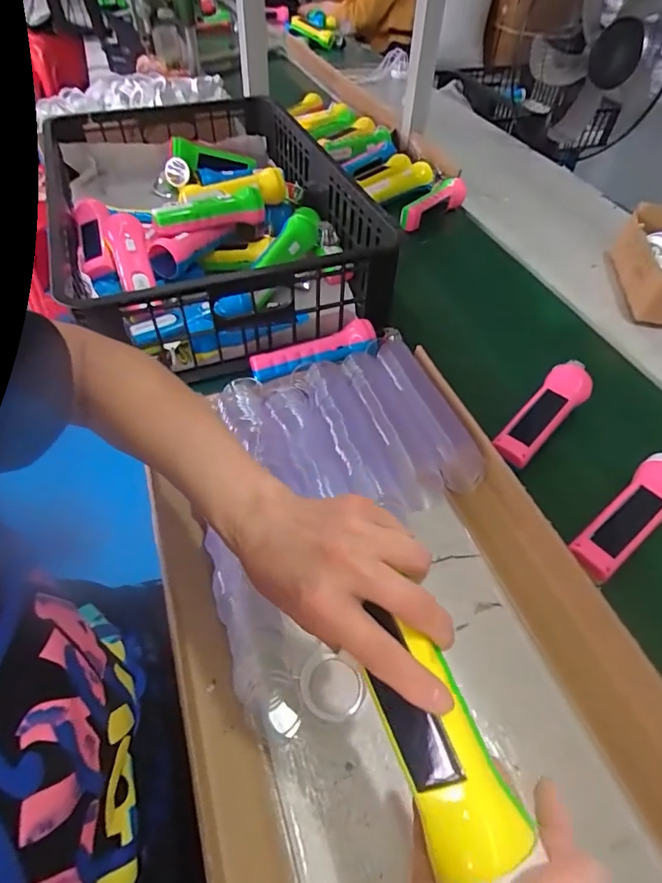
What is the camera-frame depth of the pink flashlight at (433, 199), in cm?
89.7
